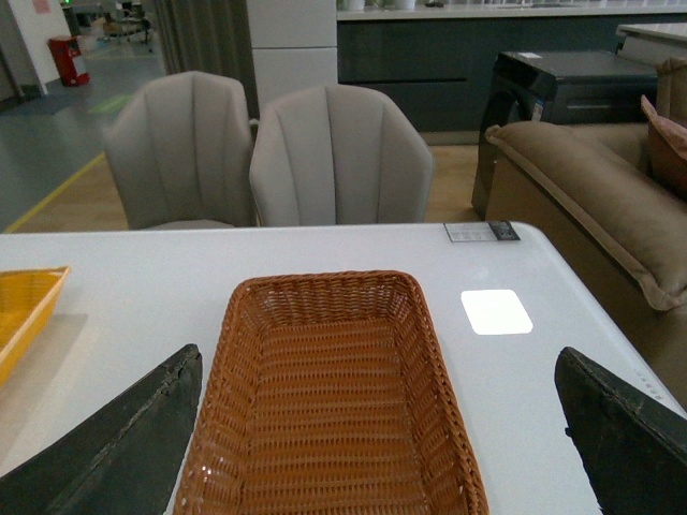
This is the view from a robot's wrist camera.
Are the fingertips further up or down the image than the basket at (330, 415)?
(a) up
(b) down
a

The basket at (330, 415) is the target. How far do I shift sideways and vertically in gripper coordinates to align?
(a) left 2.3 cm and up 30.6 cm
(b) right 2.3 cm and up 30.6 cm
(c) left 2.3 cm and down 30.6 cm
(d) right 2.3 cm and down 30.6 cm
c

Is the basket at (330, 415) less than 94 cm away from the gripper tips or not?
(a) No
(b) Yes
b

